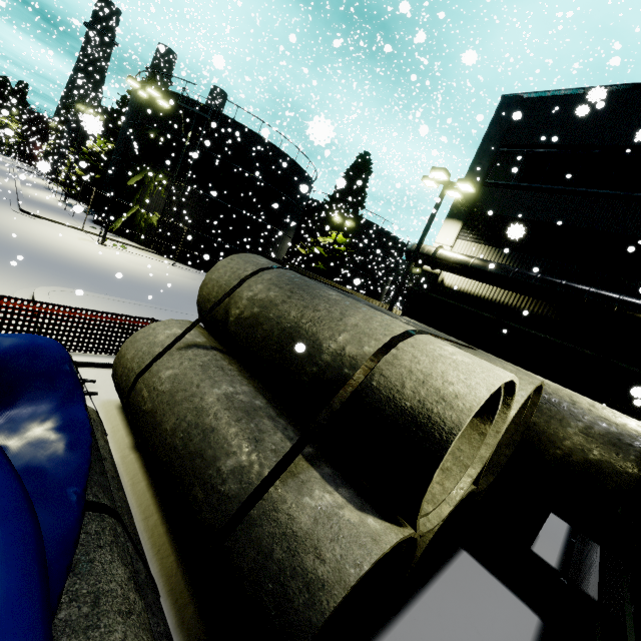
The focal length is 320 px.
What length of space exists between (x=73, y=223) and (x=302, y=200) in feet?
64.6

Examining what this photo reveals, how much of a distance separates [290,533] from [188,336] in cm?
401

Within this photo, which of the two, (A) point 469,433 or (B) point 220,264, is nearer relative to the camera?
(A) point 469,433

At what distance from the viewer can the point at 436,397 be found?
3.20 m

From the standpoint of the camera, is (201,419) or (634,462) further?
(634,462)

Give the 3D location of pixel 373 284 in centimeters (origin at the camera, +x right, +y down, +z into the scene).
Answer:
(715, -484, 4359)

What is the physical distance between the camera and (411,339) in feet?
12.9

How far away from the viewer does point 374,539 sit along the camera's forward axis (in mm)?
2896

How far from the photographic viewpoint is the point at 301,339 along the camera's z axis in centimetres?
441

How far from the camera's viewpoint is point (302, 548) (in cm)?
282

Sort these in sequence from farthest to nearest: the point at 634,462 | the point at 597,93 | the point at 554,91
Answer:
the point at 554,91, the point at 634,462, the point at 597,93

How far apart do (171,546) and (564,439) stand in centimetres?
651

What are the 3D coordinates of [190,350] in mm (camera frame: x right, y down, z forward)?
(-2200, 501, 5438)

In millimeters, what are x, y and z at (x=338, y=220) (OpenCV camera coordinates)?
(1955, -11116, 35750)

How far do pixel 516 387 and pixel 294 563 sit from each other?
308 centimetres

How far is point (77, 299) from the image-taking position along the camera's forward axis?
33.2ft

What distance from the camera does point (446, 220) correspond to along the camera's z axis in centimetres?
1627

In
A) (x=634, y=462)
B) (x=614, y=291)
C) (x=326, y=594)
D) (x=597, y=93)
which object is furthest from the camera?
(x=614, y=291)

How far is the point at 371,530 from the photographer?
2980 millimetres

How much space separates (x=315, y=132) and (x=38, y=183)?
60.0 metres

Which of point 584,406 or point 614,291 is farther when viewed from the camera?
point 614,291

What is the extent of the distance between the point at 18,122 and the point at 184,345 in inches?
4083

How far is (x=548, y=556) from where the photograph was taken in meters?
7.42
